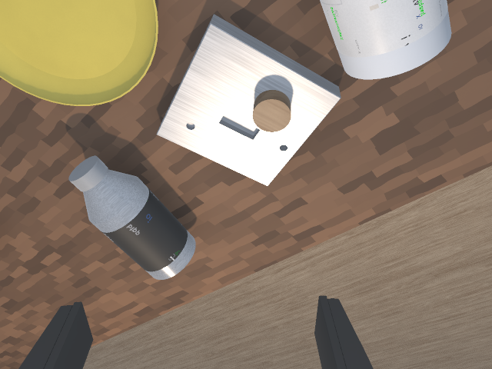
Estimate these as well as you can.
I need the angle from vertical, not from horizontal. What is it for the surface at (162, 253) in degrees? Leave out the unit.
55
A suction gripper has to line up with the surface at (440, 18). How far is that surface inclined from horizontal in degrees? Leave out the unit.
50
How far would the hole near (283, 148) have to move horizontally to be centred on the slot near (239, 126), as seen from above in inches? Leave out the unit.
1.6
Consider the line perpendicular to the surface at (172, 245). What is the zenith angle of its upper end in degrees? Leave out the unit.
58
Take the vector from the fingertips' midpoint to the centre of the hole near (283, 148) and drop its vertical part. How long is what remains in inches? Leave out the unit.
3.3
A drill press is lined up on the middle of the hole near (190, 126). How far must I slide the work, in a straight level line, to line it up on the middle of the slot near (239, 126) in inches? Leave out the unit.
1.5
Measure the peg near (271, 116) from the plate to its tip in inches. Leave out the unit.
0.5
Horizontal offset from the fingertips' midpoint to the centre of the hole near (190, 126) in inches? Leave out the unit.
3.0
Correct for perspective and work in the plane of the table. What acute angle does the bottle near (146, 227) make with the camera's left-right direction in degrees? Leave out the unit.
61
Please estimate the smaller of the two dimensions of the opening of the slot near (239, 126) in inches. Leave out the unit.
0.4
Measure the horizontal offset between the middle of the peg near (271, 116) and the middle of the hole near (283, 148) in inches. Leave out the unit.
1.5
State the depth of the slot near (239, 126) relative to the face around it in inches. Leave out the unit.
0.2
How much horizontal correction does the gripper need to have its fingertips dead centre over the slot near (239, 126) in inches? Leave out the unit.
2.4
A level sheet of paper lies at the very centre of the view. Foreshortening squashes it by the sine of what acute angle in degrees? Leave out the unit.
48
